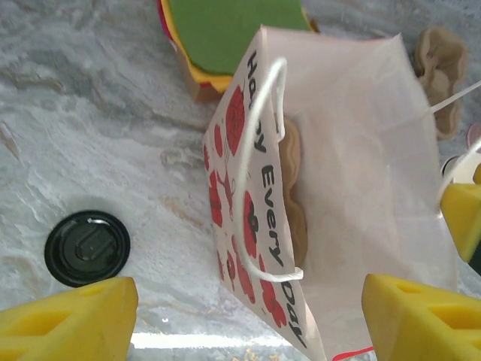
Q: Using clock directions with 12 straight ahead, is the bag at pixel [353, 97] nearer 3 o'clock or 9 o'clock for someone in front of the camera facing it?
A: 9 o'clock
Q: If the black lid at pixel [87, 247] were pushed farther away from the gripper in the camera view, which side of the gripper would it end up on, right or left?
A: left
